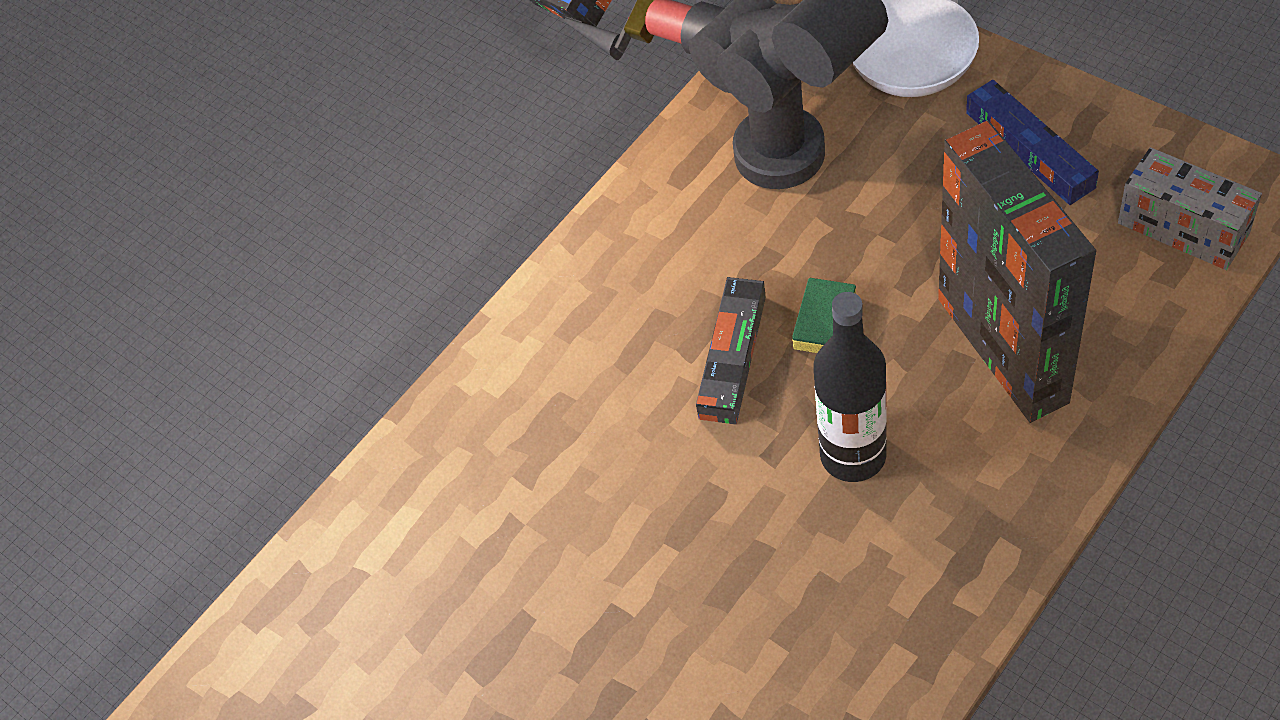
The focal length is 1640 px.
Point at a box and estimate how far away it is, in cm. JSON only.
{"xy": [1188, 208], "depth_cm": 191.0}
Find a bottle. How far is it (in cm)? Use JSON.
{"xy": [850, 396], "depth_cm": 170.8}
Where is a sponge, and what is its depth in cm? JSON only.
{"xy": [817, 314], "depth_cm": 196.1}
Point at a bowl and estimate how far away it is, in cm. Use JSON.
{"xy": [920, 48], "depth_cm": 219.7}
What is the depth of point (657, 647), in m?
1.786
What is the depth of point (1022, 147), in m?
2.053
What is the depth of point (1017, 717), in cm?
239.7
